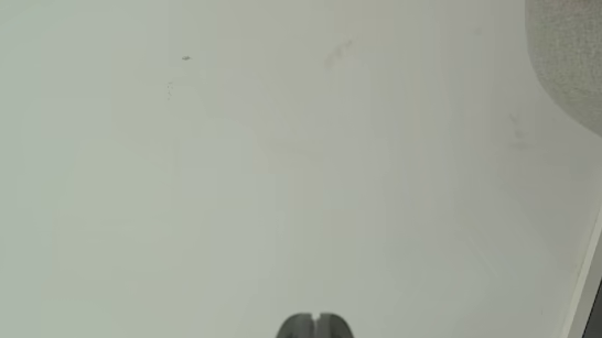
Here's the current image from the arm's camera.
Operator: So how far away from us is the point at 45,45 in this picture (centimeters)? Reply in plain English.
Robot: The distance from the camera to the point at 45,45 is 62cm.
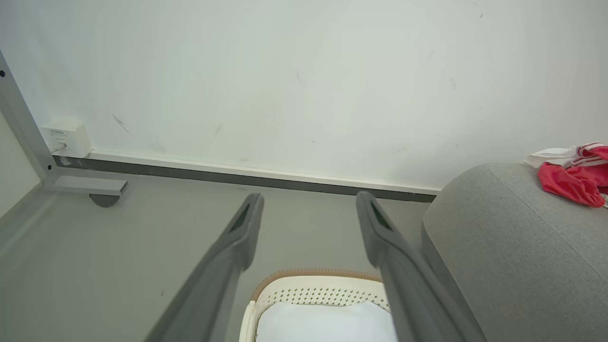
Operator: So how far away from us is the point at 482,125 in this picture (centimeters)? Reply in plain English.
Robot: The distance from the camera to the point at 482,125 is 73cm.
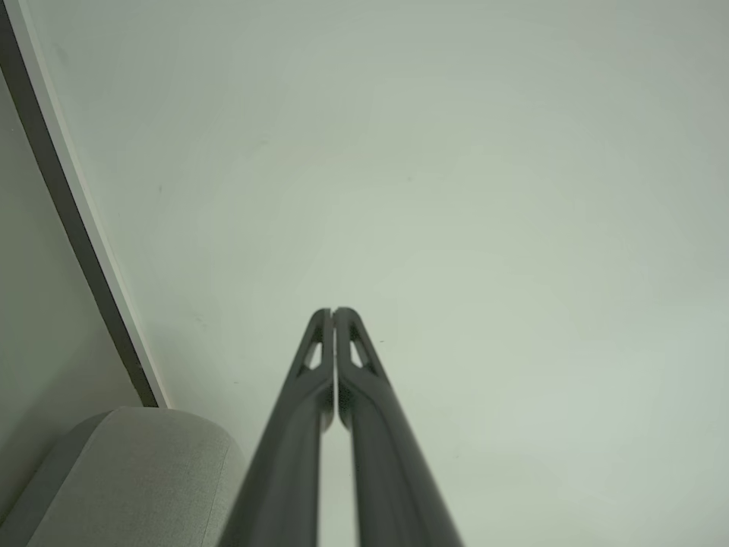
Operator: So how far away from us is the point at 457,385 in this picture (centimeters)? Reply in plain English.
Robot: The distance from the camera to the point at 457,385 is 89cm.
